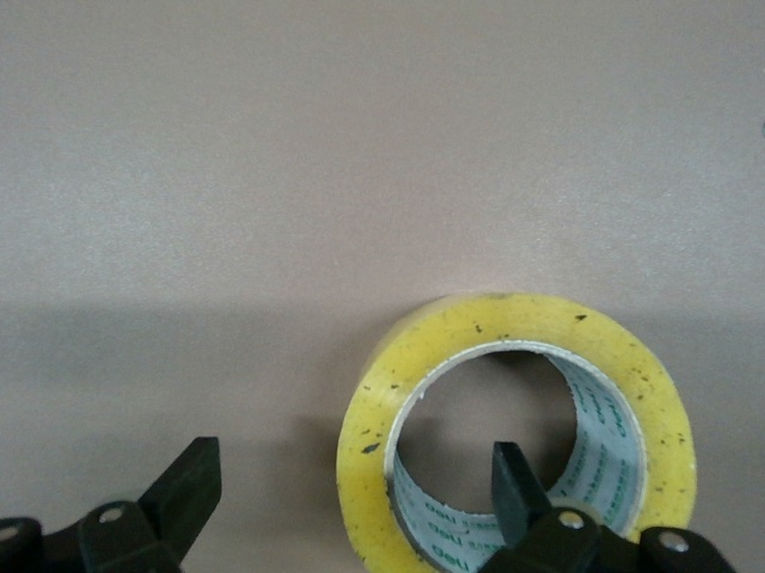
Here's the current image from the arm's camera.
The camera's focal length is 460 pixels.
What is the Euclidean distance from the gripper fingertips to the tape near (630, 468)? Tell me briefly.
approx 90 mm
